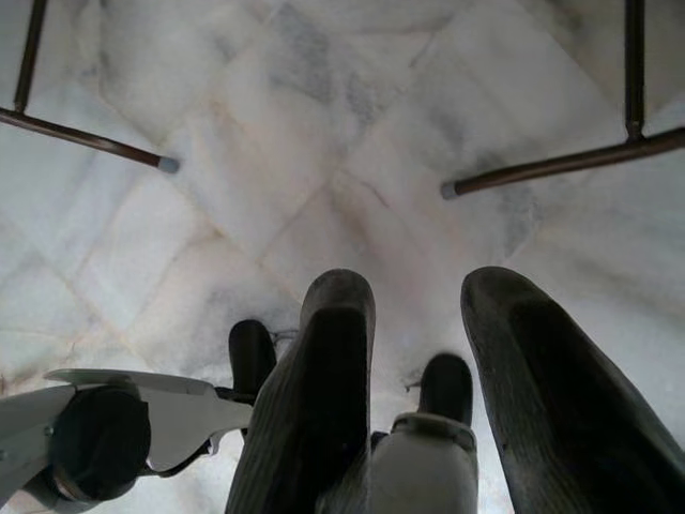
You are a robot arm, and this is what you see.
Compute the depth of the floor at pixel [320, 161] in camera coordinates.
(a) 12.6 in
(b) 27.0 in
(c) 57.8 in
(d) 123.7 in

b

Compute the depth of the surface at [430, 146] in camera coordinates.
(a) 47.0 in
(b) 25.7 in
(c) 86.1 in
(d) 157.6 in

b

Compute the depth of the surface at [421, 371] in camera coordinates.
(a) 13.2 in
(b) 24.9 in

b

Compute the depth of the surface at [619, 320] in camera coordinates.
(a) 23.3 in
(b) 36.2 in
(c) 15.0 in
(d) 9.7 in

a

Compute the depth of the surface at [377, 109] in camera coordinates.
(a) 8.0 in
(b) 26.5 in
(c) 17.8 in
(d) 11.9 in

b

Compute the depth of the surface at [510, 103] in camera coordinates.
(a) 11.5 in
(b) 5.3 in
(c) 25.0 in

c

